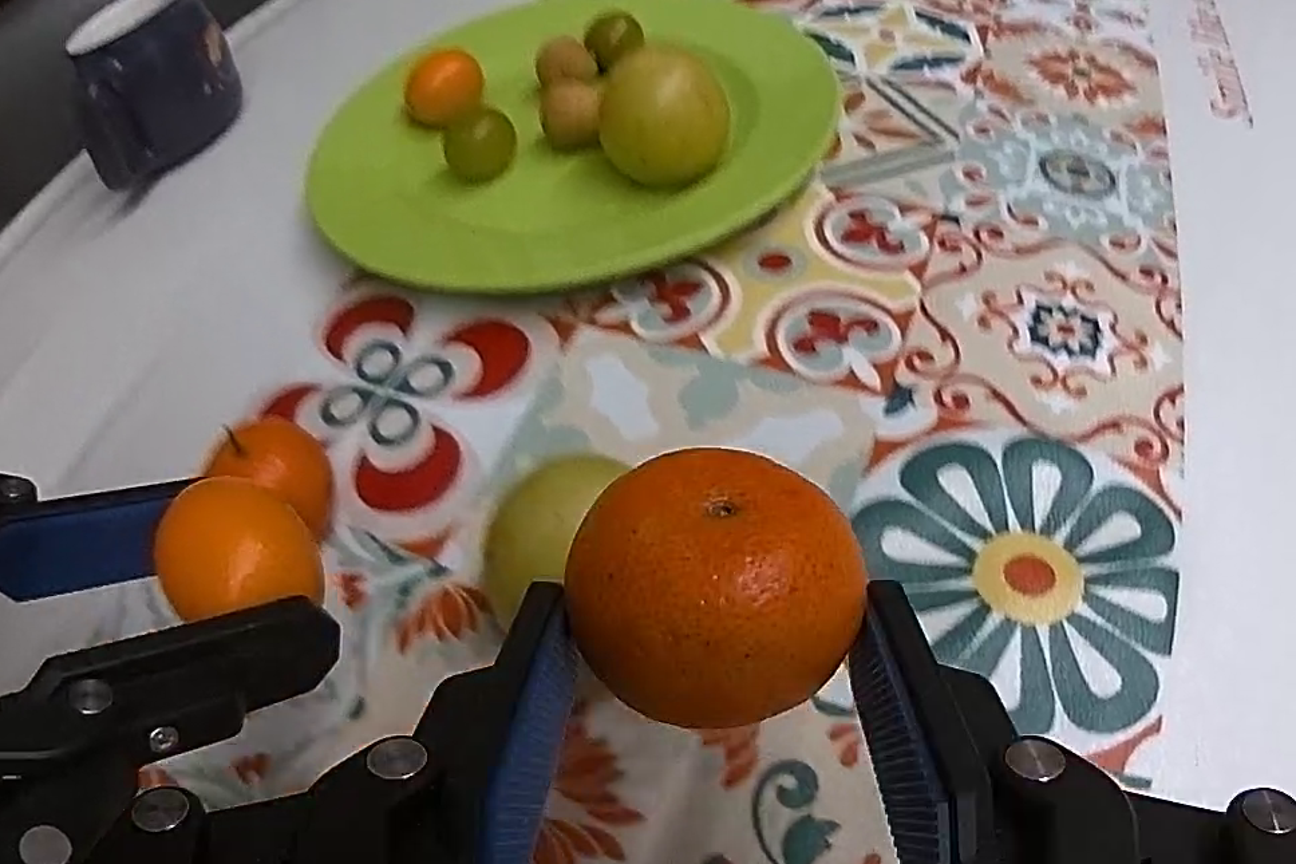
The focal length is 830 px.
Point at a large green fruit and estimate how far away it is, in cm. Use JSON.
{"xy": [541, 513], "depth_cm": 16.9}
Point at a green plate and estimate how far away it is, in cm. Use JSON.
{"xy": [556, 224], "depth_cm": 28.6}
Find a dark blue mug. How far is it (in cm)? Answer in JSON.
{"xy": [154, 66], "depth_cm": 31.8}
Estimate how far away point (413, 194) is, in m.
0.305
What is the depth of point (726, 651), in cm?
9.7
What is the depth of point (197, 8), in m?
0.332
